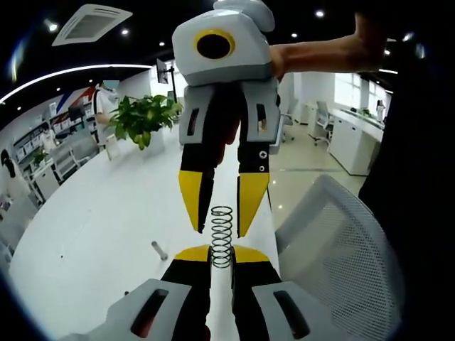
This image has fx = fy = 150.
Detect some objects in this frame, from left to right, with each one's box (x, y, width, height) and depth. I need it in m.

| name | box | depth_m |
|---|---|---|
| green potted plant | [109, 95, 73, 56] | 0.553 |
| gray metal cylinder | [151, 241, 17, 20] | 0.255 |
| black monitor | [156, 59, 12, 25] | 1.534 |
| white cabinet | [291, 103, 18, 21] | 3.847 |
| white cabinet | [307, 105, 19, 33] | 2.751 |
| gray mesh chair | [314, 101, 19, 45] | 2.404 |

